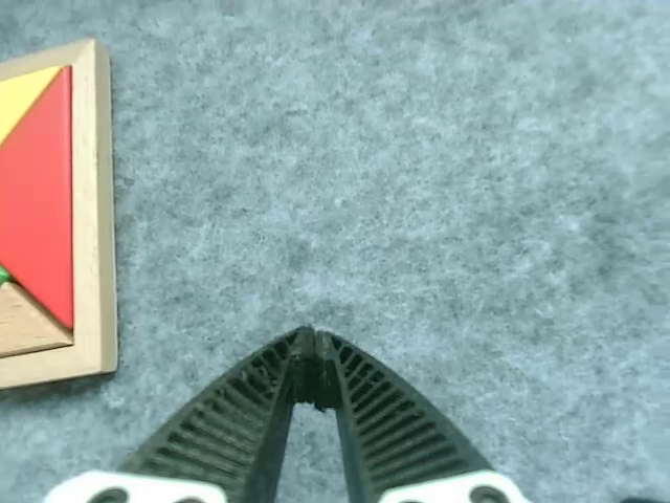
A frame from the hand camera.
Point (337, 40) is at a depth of 16.3 centimeters.
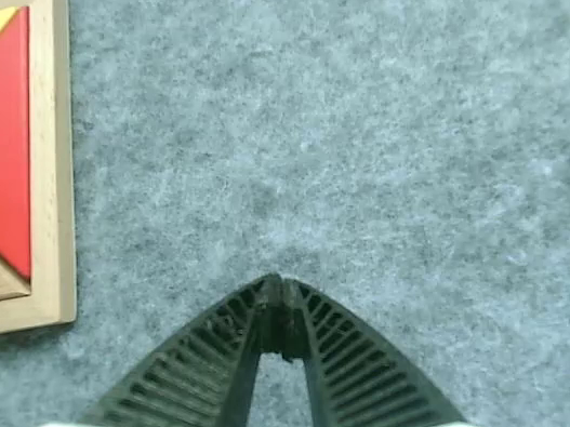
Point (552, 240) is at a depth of 12.7 centimeters.
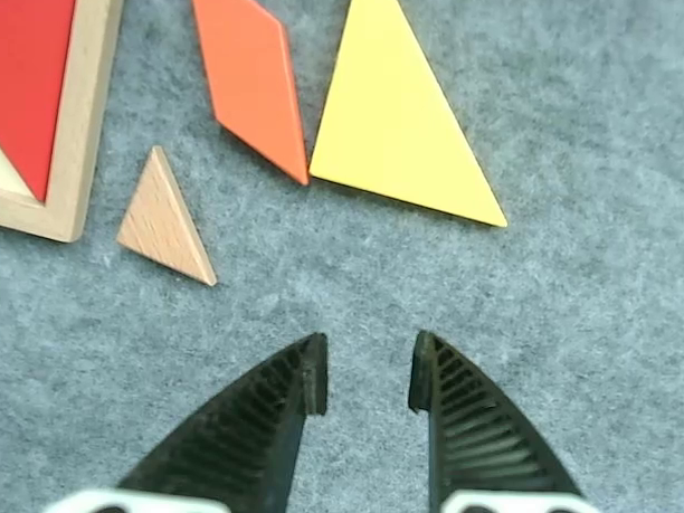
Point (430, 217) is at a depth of 17.1 centimeters.
